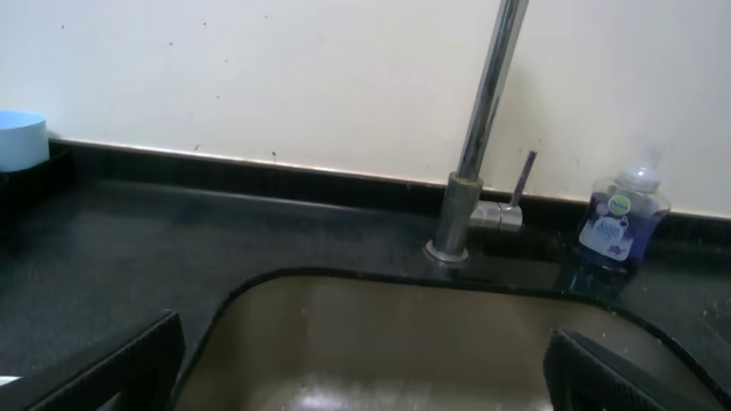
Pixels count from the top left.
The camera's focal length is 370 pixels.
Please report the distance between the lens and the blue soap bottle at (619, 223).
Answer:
about 43.4 centimeters
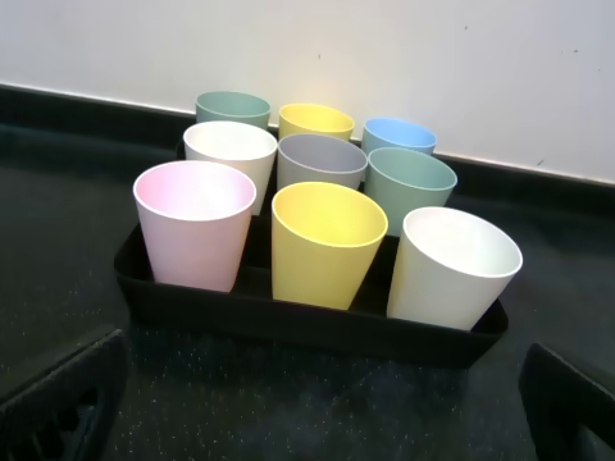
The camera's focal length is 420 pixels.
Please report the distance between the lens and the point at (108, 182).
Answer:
about 43.0 centimeters
